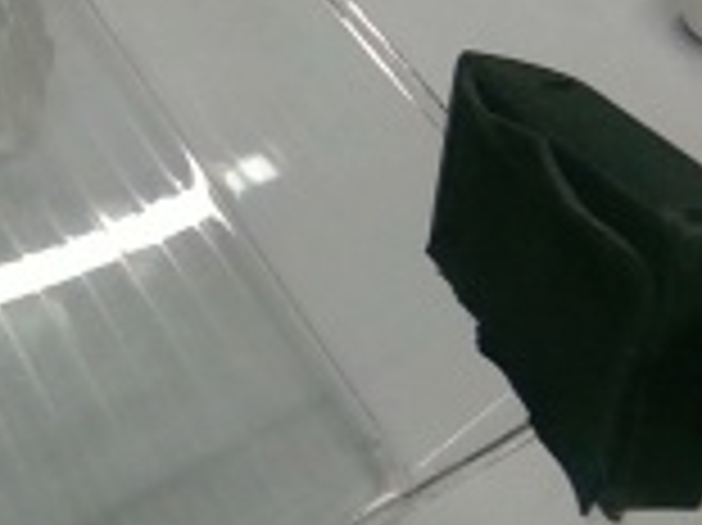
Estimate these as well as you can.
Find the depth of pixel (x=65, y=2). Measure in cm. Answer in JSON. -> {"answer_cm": 25.2}
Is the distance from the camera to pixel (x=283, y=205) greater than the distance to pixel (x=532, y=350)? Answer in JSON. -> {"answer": true}
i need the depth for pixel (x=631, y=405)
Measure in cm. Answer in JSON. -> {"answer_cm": 8.8}
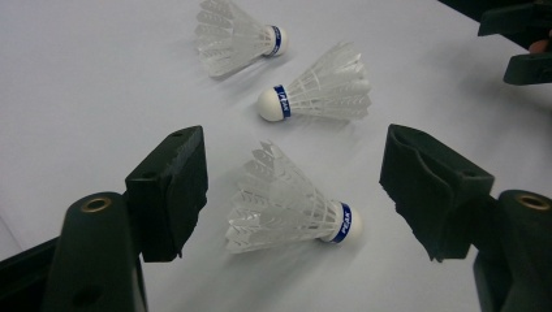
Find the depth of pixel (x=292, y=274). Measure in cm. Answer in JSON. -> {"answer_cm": 16.9}
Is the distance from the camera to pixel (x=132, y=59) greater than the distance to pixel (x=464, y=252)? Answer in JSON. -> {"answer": true}
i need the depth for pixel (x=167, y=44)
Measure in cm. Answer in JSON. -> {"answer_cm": 25.8}
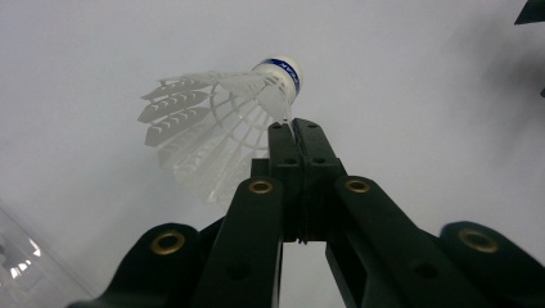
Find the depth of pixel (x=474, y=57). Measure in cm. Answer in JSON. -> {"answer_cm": 29.4}
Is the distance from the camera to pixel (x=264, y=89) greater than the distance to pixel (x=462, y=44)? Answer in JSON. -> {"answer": false}
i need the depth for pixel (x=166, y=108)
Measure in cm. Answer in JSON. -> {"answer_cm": 14.3}
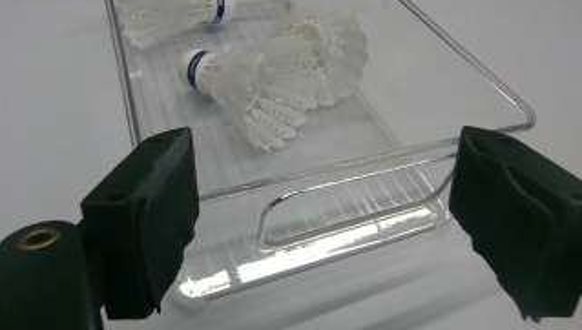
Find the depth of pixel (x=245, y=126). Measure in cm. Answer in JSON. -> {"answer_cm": 20.5}
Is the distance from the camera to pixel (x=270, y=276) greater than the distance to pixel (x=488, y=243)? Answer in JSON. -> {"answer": true}
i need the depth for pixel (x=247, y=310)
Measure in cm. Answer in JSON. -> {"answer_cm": 17.1}
